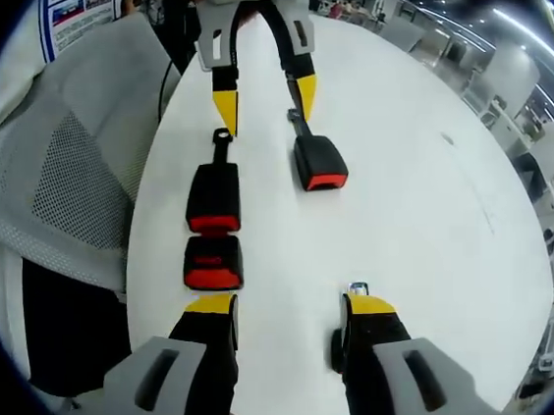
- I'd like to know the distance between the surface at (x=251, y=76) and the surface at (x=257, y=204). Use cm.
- 31.2 cm
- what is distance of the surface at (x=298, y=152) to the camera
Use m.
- 0.249 m
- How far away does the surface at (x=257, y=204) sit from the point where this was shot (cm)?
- 22.6 cm
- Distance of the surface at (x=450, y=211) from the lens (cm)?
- 26.7 cm
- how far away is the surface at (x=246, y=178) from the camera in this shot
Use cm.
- 24.3 cm
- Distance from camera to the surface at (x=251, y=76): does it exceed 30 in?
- No
